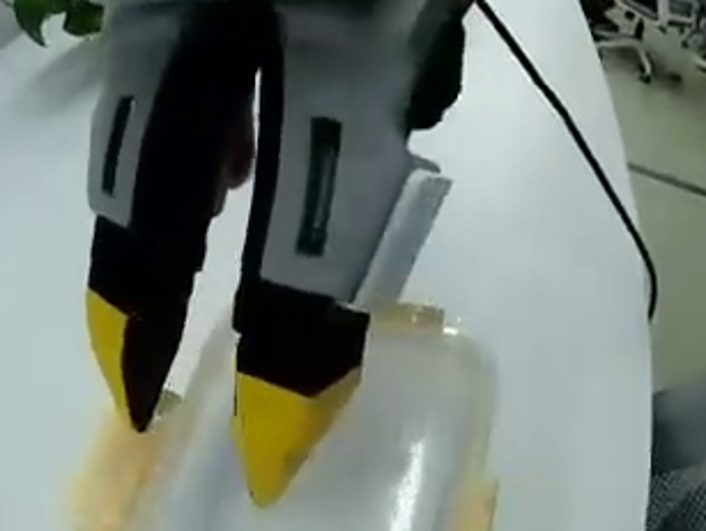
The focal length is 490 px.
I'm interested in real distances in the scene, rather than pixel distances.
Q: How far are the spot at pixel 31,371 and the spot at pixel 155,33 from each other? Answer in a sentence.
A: It's about 25.0 cm.
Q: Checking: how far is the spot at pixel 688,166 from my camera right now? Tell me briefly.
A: Roughly 181.8 cm.
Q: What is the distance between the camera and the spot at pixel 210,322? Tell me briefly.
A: Depth: 27.4 cm.
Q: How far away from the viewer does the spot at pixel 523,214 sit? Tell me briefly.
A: 33.0 cm.
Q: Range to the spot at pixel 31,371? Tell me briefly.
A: Close to 25.6 cm.
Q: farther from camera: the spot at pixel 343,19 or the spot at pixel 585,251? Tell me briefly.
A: Farther: the spot at pixel 585,251
